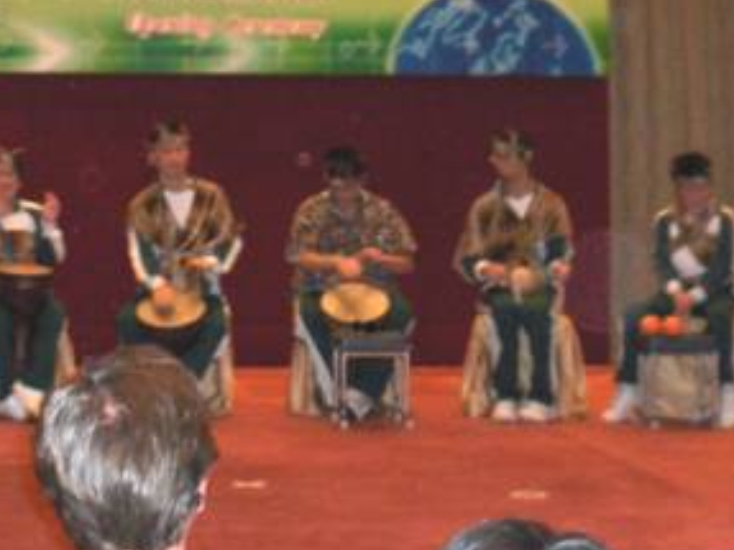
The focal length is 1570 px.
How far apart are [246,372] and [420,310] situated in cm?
130

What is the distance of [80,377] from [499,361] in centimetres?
514

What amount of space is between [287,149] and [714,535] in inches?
252

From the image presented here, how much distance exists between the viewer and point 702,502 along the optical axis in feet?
15.0

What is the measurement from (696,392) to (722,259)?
615 mm

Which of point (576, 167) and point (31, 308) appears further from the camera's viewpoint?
point (576, 167)

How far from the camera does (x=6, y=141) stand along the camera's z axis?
9745mm

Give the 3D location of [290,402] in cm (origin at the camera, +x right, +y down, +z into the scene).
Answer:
(-35, 58, 715)

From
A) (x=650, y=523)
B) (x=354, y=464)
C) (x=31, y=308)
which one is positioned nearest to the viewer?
(x=650, y=523)

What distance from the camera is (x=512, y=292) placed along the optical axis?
6915mm

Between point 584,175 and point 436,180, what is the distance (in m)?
0.95

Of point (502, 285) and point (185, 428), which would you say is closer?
point (185, 428)

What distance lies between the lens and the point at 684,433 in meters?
6.41

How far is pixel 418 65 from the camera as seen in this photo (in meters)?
9.59

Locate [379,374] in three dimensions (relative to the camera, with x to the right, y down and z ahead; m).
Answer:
(0.05, 0.42, 6.70)

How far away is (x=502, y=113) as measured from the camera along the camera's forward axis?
10.1 meters

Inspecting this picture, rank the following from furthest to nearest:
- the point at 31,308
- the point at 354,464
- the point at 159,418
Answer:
the point at 31,308, the point at 354,464, the point at 159,418

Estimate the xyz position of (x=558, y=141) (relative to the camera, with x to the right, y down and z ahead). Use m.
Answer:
(1.22, -0.85, 10.17)

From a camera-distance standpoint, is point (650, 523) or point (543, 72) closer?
point (650, 523)

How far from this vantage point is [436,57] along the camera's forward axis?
9.61 meters

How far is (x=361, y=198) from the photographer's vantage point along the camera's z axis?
7057 millimetres

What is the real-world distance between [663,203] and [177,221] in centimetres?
425

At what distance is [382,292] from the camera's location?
6703 millimetres
